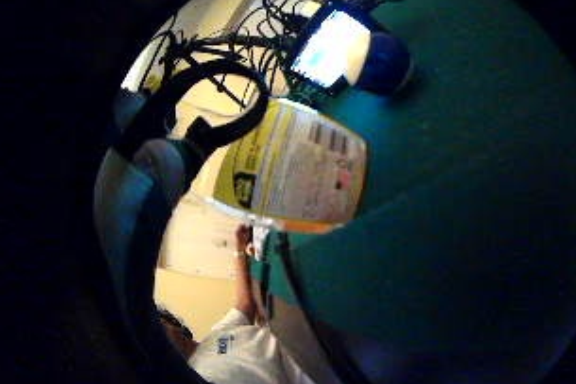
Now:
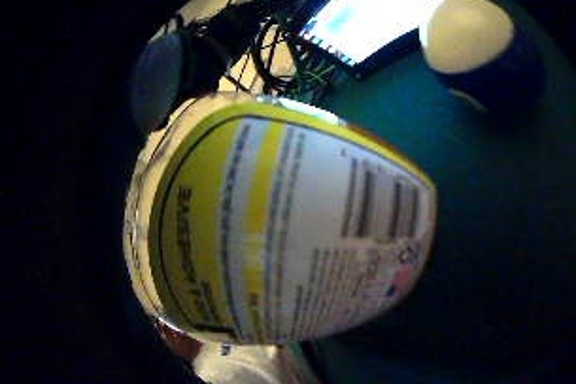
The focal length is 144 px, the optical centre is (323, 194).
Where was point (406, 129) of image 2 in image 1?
[350, 120]
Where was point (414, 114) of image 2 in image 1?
[355, 110]
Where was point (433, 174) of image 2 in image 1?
[361, 138]
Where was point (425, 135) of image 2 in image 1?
[358, 119]
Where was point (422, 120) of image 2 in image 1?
[358, 112]
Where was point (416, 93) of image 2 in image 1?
[357, 98]
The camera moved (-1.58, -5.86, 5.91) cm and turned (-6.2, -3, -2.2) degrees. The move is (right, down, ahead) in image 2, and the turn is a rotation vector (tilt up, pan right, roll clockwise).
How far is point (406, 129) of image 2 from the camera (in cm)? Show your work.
Match in image 1: (350, 120)
Lens distortion: too large to triangulate
Depth by eye ≈ 8.9 cm
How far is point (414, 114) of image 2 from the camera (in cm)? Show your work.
Match in image 1: (355, 110)
Lens distortion: too large to triangulate
Depth by eye ≈ 8.4 cm
